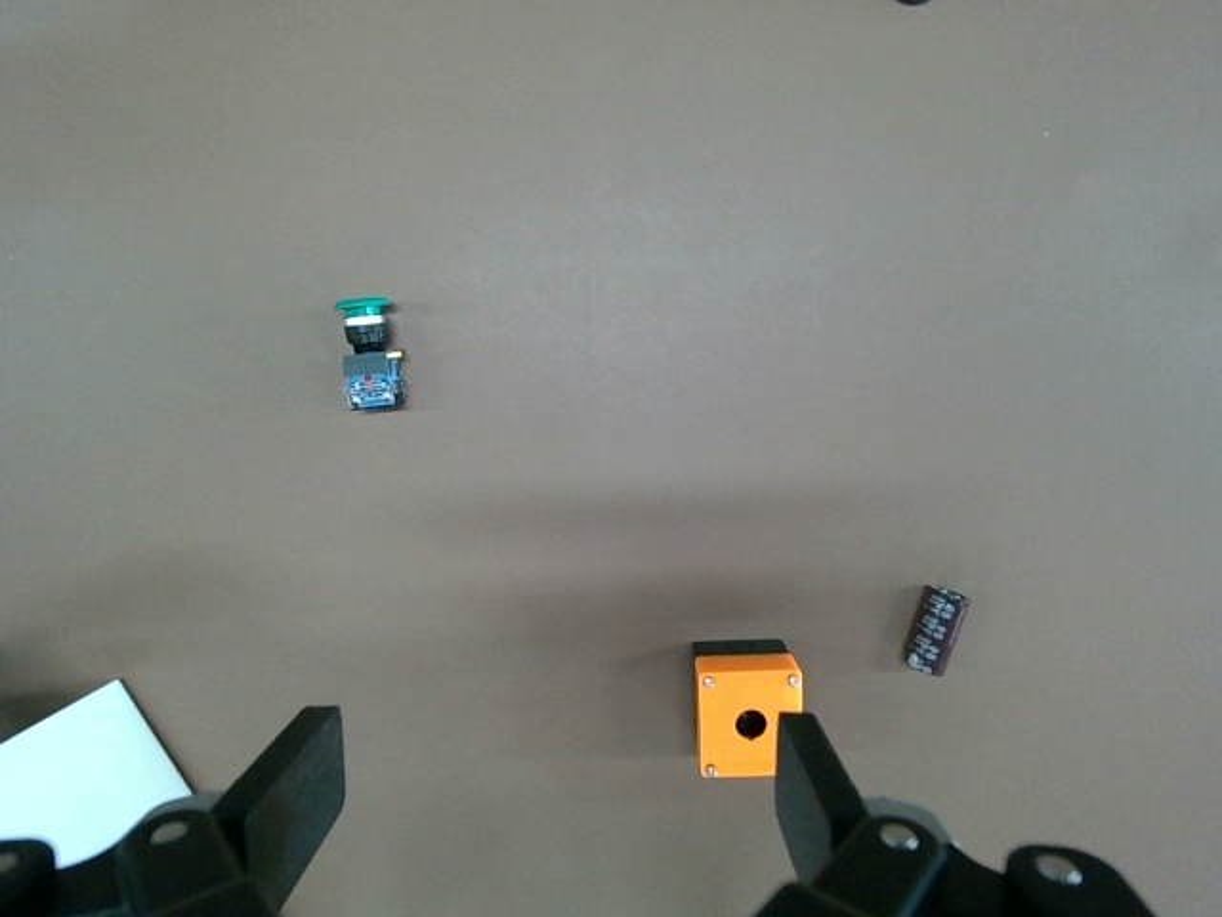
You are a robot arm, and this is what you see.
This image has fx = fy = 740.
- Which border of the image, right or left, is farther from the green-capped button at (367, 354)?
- Right.
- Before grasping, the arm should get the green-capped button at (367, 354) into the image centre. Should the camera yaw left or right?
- Left.
